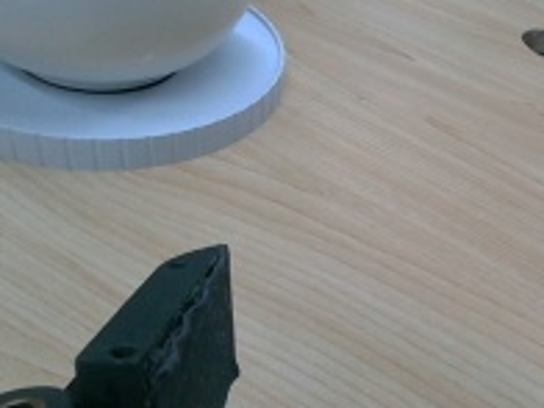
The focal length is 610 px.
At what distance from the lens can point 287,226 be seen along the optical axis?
239 mm

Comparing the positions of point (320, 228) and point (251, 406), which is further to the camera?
point (320, 228)

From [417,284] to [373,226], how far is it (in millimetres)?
34

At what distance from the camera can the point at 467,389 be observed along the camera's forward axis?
18.6 centimetres

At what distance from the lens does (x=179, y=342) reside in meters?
0.08

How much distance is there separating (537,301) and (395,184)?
3.16 inches

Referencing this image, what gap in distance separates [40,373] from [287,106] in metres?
0.17

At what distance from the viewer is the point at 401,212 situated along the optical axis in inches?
9.89

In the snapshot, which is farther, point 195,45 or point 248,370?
point 195,45

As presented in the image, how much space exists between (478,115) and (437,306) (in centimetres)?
14.5

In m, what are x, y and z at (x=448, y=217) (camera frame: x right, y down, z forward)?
(0.076, 0.006, 0.251)

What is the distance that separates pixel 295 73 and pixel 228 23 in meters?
0.08

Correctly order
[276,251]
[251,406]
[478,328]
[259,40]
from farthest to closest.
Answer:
1. [259,40]
2. [276,251]
3. [478,328]
4. [251,406]

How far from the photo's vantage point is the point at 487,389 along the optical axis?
18.7cm

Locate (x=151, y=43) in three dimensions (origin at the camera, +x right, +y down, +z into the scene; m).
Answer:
(-0.043, -0.059, 0.238)

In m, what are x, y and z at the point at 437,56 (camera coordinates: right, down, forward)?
(0.101, -0.089, 0.362)

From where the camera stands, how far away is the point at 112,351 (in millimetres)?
71

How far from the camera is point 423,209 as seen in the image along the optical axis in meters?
0.25

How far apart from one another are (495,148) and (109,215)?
18.5 cm

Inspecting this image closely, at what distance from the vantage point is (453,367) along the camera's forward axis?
19.3 cm

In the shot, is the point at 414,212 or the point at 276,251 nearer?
the point at 276,251

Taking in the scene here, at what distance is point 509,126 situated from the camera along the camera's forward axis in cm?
31.1

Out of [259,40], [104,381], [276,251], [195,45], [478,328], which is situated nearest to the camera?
[104,381]
